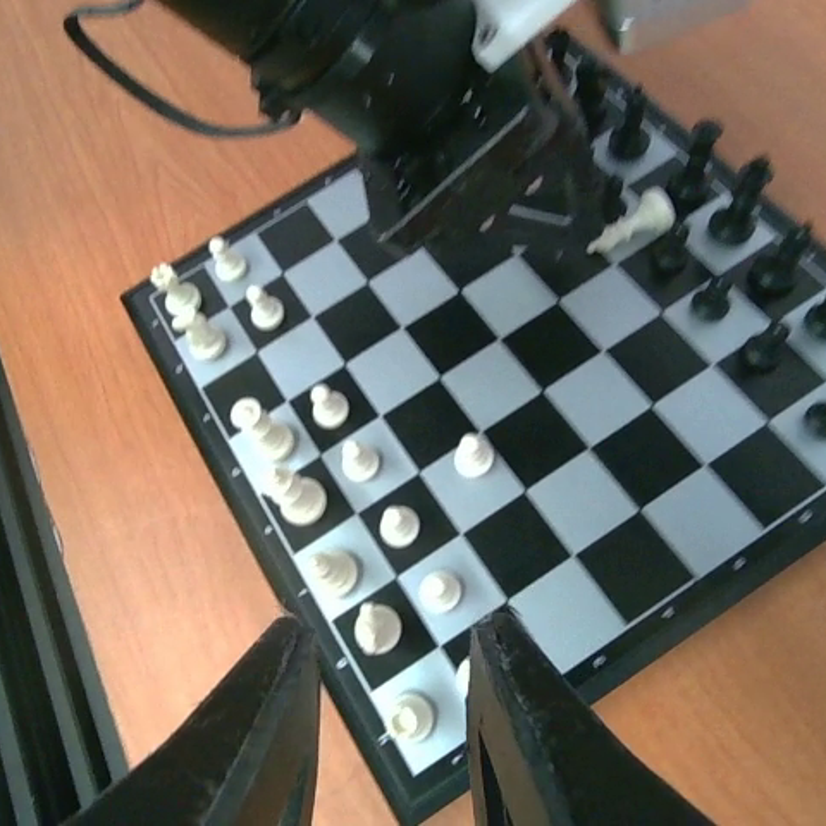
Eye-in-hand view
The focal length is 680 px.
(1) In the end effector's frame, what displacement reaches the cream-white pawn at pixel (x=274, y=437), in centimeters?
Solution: Left 5.2cm, then down 6.5cm, then forward 18.6cm.
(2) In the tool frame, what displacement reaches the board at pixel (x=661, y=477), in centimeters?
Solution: Right 10.7cm, then down 6.9cm, then forward 16.2cm.
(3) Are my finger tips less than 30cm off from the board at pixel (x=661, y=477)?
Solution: Yes.
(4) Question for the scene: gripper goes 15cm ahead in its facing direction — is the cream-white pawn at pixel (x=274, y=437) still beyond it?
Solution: Yes.
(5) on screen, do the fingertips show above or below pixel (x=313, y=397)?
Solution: Below.
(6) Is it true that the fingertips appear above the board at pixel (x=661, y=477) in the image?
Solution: No.
